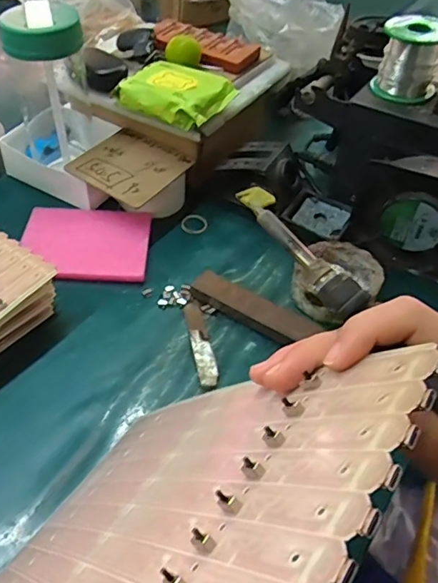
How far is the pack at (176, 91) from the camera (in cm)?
60.2
